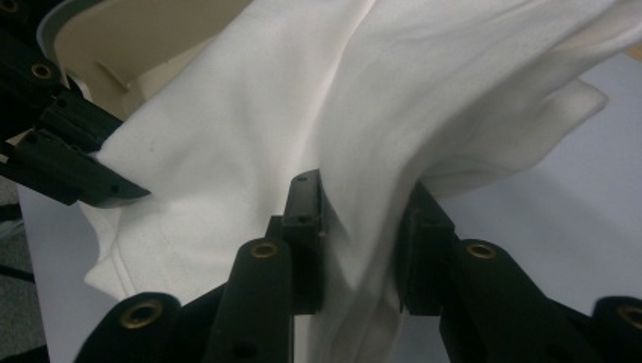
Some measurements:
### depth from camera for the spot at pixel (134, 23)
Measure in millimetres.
Approx. 313 millimetres.

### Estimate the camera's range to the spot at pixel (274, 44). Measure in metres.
Approx. 0.098 metres.

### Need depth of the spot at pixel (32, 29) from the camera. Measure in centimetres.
Approx. 11.6 centimetres.

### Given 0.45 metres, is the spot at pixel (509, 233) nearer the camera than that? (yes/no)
Yes.

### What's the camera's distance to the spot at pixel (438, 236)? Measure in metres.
Approx. 0.071 metres.

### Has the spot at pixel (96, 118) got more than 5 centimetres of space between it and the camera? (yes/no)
Yes.

